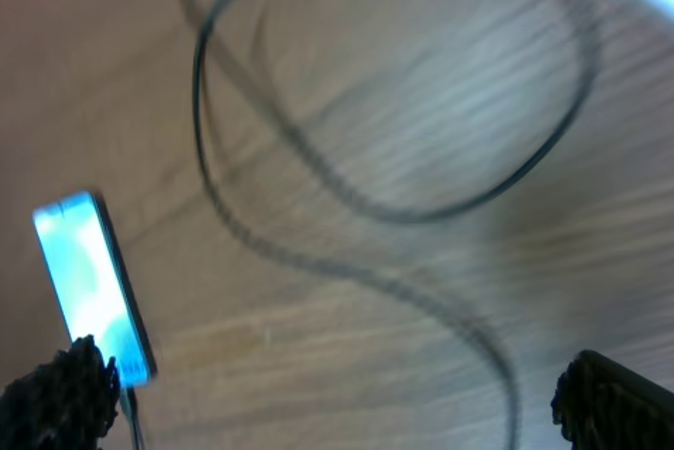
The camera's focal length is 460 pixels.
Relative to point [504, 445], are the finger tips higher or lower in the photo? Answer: The finger tips are higher in the photo.
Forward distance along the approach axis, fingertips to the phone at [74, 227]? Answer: Approximately 25.6 cm.
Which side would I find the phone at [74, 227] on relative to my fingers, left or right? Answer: My answer: left.
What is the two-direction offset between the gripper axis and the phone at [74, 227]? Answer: The gripper should go 22.4 cm left and 9.9 cm down.
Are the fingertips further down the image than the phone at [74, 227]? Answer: Yes.
